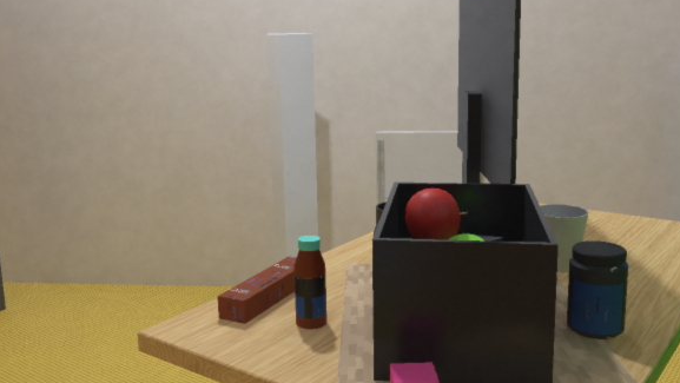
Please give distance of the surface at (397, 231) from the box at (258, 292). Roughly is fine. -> 0.23 m
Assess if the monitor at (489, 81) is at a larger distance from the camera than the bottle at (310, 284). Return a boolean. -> True
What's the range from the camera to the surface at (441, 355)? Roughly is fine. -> 0.81 m
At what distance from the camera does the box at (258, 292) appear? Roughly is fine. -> 1.02 m
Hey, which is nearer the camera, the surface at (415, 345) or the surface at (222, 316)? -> The surface at (415, 345)
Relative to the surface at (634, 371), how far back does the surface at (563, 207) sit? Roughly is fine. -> 0.38 m
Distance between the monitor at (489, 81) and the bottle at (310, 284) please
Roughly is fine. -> 0.50 m
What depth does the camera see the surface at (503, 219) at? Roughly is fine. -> 1.06 m
